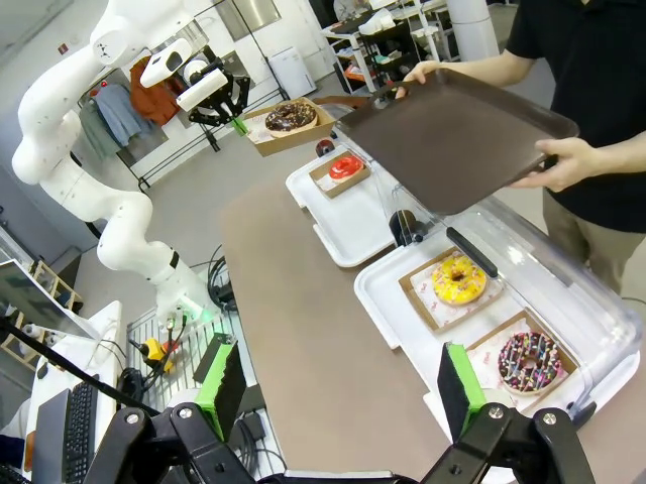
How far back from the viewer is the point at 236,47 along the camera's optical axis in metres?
3.48

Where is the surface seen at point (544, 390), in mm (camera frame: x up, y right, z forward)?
(-190, 298, 408)

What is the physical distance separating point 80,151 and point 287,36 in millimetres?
2616

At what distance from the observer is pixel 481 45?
106.33 inches

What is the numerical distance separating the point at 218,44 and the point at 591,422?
13.595 ft

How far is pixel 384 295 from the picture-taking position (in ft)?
2.16

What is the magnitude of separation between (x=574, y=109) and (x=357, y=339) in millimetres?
563

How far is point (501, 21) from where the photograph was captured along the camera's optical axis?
3.61 m

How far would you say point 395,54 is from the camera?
2.79 m

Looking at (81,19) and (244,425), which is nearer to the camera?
(244,425)

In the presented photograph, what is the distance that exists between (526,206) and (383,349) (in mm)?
1541

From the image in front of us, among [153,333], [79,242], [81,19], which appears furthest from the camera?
[79,242]

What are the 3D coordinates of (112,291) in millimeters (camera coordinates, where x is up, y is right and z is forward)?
(-362, -1848, 2824)

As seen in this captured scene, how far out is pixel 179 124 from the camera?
149.19 inches

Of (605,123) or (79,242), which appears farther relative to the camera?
(79,242)

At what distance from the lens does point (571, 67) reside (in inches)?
17.43

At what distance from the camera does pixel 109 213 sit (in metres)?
0.84

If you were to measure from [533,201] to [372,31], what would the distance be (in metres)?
1.87

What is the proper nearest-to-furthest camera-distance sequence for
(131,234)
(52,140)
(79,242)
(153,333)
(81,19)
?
(52,140) < (131,234) < (153,333) < (81,19) < (79,242)

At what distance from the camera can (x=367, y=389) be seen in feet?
1.84

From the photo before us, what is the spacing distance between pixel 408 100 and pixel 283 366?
0.55 m

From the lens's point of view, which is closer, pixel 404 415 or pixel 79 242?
pixel 404 415

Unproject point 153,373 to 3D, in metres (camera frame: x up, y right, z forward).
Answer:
(-0.351, -0.484, 0.926)
